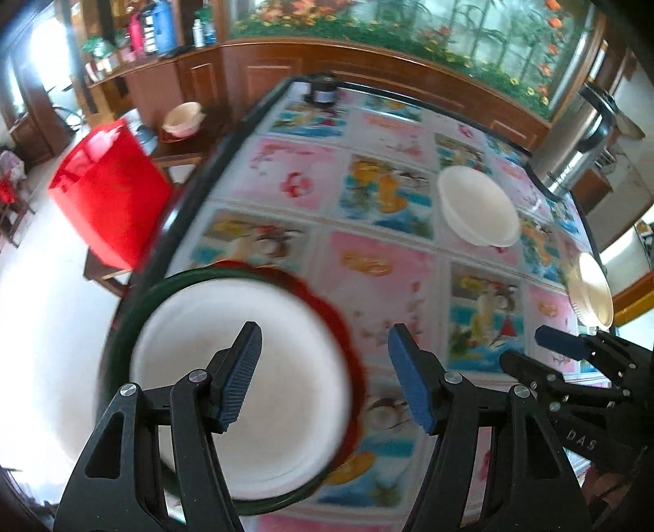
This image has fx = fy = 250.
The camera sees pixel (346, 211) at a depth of 29.3cm.
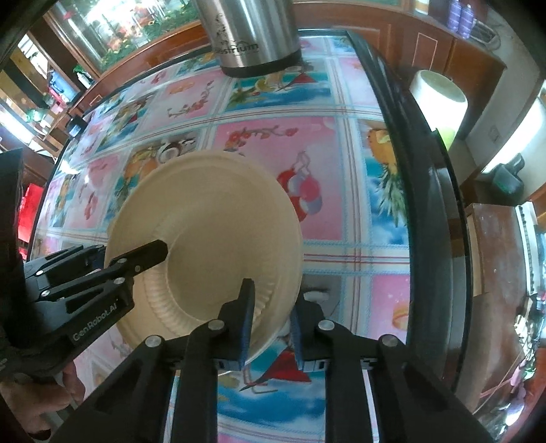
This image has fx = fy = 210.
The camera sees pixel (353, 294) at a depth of 13.0cm.
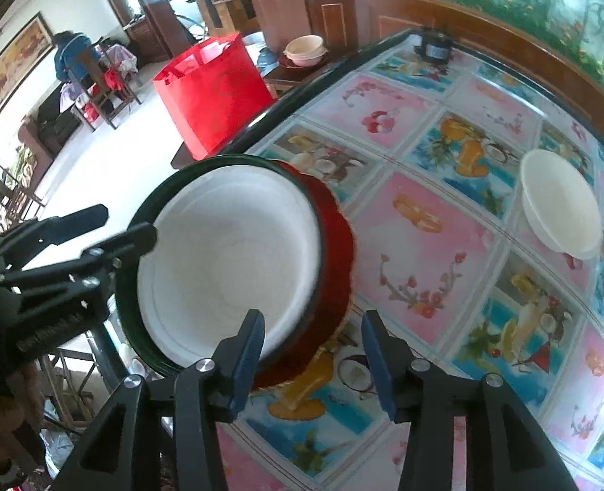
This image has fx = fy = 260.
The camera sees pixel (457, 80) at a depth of 30.3cm.
